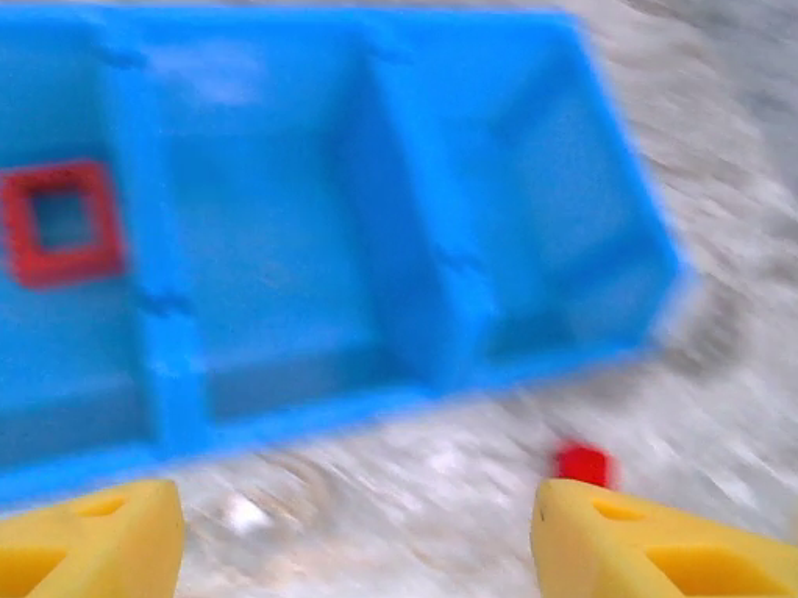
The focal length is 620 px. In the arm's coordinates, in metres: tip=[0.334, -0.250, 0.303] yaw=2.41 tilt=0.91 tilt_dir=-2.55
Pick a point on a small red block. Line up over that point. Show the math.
Small red block: at (584, 462)
Where the gripper would land: (210, 546)
Error right in the picture ≈ 0.238 m
Error up in the picture ≈ 0.051 m
Picture right, in the arm's axes = (cos(yaw), sin(yaw)) = (cos(2.41), sin(2.41)) = (-0.744, 0.668)
Picture up, in the arm's axes = (-sin(yaw), cos(yaw)) = (-0.668, -0.744)
Move = error right × picture right + error up × picture up = 0.238 × (-0.744, 0.668) + 0.051 × (-0.668, -0.744) = (-0.211, 0.121) m
New position = tip + move = (0.334, -0.250) + (-0.211, 0.121) = (0.123, -0.129) m
Distance to move = √((-0.211)² + 0.121²) = 0.243 m
Lined up before the move (within 0.02 m)? 0.243 ≥ 0.02, so no
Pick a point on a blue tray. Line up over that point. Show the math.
Blue tray: at (388, 211)
Where the gripper would land: (210, 546)
Error right in the picture ≈ 0.085 m
Error up in the picture ≈ 0.189 m
Picture right, in the arm's axes = (cos(yaw), sin(yaw)) = (cos(2.41), sin(2.41)) = (-0.744, 0.668)
Picture up, in the arm's axes = (-sin(yaw), cos(yaw)) = (-0.668, -0.744)
Move = error right × picture right + error up × picture up = 0.085 × (-0.744, 0.668) + 0.189 × (-0.668, -0.744) = (-0.189, -0.084) m
New position = tip + move = (0.334, -0.250) + (-0.189, -0.084) = (0.145, -0.334) m
Distance to move = √((-0.189)² + (-0.084)²) = 0.207 m
Lined up before the move (within 0.02 m)? 0.207 ≥ 0.02, so no
